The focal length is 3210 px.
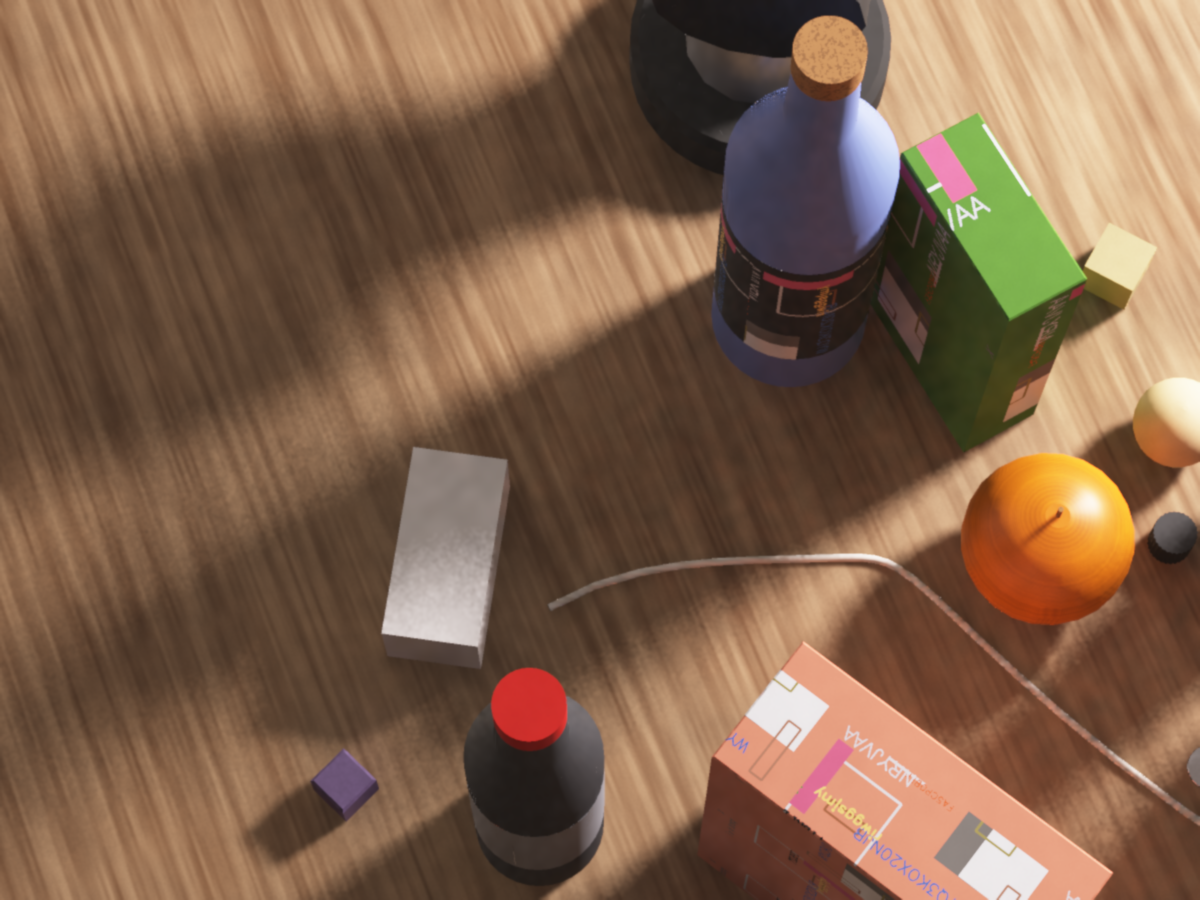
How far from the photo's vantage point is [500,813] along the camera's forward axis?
4.447 ft

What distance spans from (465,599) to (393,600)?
0.03 meters

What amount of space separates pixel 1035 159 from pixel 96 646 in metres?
0.52

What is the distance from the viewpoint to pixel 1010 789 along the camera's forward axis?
59.14 inches

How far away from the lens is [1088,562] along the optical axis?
1466mm

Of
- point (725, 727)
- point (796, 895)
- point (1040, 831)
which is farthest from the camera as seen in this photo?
point (725, 727)

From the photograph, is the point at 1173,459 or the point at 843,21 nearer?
the point at 843,21

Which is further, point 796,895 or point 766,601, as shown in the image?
point 766,601

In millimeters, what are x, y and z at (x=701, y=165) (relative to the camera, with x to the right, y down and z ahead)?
(50, -141, 1595)

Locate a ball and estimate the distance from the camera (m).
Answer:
[1170, 422], 1.516 m

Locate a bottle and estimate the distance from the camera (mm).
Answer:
(535, 780), 1329 mm

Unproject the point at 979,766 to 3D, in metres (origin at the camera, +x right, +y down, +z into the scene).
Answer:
(0.178, 0.148, 1.506)

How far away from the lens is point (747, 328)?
4.953ft

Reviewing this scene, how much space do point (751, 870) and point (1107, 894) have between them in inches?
6.93

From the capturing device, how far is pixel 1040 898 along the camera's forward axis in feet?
4.19

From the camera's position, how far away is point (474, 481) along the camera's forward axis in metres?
1.51

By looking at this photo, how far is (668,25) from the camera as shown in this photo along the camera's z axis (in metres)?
1.59

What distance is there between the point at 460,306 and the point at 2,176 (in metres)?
0.24

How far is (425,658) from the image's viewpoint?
4.975 ft
